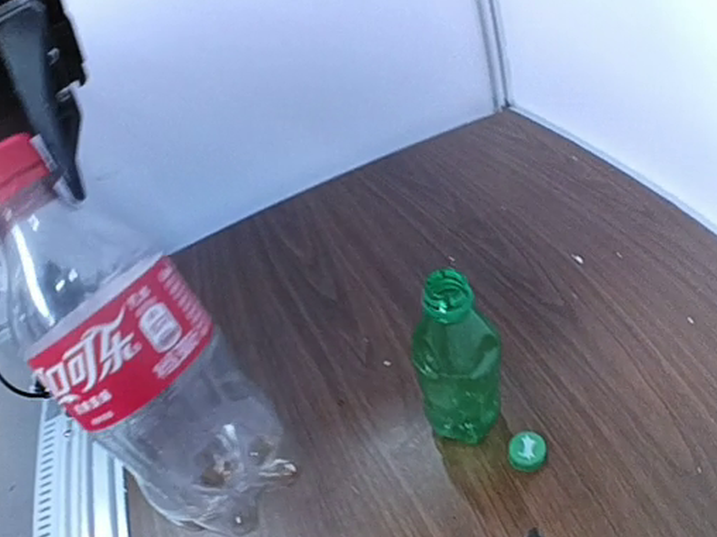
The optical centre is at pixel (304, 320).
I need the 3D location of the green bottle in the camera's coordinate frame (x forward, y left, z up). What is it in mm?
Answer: (284, -93, -14)
